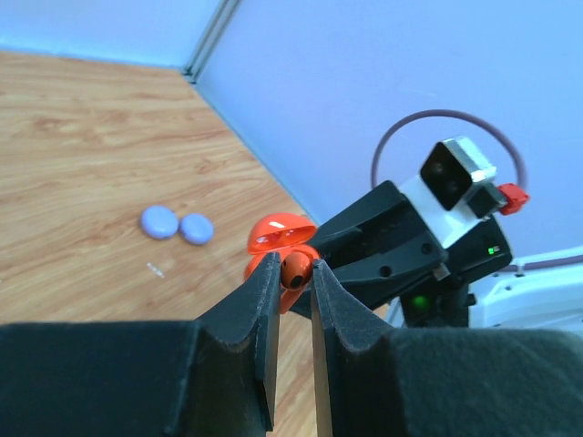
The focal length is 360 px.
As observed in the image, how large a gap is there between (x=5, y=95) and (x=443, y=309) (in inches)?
23.77

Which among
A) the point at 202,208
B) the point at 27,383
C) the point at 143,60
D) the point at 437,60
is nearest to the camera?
the point at 27,383

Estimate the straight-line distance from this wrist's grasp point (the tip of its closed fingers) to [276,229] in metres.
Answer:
0.054

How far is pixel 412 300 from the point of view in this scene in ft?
1.170

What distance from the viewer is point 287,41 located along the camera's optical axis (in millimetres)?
771

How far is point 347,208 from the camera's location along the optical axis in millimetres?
263

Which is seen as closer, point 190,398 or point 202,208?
point 190,398

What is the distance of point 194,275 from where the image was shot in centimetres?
47.6

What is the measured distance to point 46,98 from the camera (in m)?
0.511

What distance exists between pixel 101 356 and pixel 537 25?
751 mm

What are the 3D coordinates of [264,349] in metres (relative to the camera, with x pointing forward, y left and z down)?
(0.078, 0.007, 0.028)

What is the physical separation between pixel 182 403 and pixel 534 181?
74.7cm

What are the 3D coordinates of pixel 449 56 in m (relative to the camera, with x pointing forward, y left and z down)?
(0.638, -0.276, -0.299)

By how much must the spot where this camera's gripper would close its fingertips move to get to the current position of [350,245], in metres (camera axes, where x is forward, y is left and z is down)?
(0.125, -0.042, 0.000)

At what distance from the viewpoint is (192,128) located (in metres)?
0.699

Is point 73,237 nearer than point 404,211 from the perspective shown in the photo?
No

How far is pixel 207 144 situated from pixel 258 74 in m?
0.246

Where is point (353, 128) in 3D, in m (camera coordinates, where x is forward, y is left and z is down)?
(0.758, -0.121, -0.198)

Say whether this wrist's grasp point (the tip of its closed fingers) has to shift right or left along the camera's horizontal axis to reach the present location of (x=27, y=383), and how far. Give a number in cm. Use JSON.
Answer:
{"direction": "left", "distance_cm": 2.3}

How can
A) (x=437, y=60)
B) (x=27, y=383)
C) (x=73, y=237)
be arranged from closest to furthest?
(x=27, y=383) < (x=73, y=237) < (x=437, y=60)

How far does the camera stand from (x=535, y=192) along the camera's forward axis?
63.7cm

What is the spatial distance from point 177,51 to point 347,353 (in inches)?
36.29

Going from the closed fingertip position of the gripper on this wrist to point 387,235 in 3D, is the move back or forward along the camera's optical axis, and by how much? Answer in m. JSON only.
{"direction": "forward", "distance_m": 0.117}

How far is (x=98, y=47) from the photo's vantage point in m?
0.663

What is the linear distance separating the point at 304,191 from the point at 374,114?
24.1cm

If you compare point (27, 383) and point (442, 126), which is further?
point (442, 126)

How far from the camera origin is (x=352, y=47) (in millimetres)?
712
